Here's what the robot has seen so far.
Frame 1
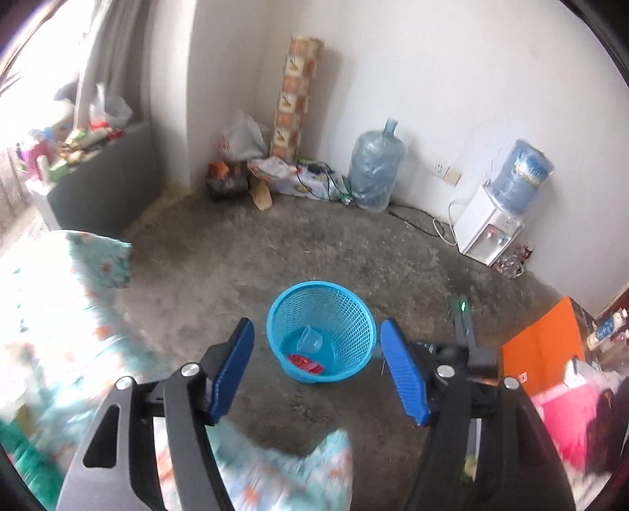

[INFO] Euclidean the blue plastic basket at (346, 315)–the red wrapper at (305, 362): 7.1 in.
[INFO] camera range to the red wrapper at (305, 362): 25.4 in.
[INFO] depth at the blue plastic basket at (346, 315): 25.3 in.
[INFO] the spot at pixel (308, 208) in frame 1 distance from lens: 45.1 in.
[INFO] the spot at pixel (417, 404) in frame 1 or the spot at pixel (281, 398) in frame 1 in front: The spot at pixel (417, 404) in frame 1.
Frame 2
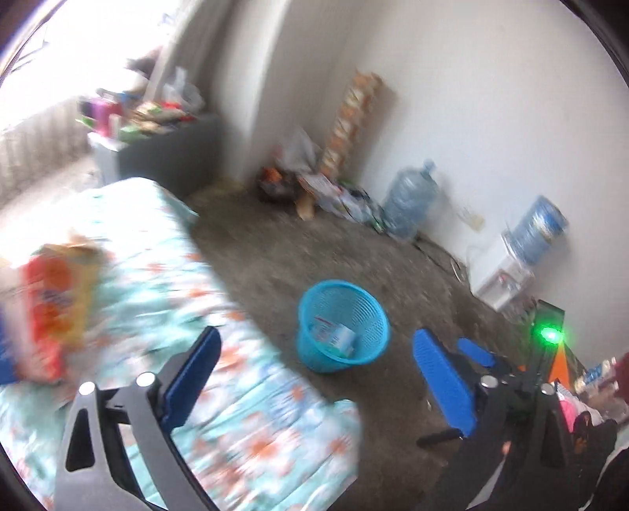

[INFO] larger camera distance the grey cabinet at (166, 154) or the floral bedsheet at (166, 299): The grey cabinet.
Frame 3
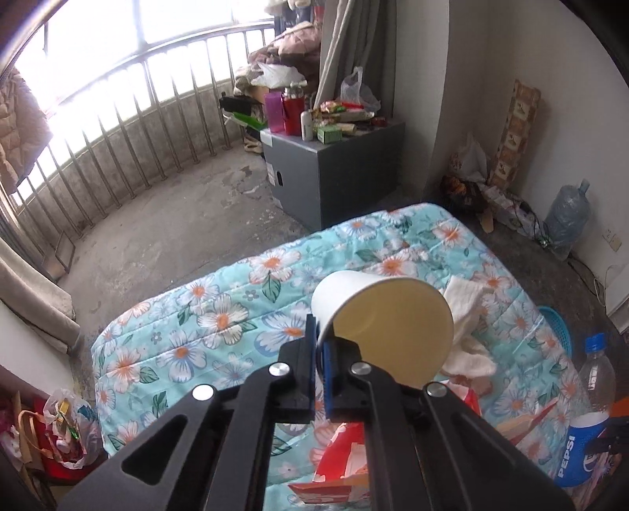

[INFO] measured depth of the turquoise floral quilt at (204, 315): 10.6 in.
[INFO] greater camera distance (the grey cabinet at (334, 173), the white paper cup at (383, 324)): The grey cabinet.
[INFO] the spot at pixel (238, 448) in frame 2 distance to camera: 6.3 in.
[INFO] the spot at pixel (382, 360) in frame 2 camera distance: 31.8 in.
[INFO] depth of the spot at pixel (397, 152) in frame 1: 40.6 in.
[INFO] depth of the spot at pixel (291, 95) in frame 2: 42.7 in.
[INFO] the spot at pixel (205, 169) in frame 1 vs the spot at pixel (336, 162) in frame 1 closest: The spot at pixel (205, 169) in frame 1.
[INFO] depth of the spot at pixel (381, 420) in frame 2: 25.6 in.
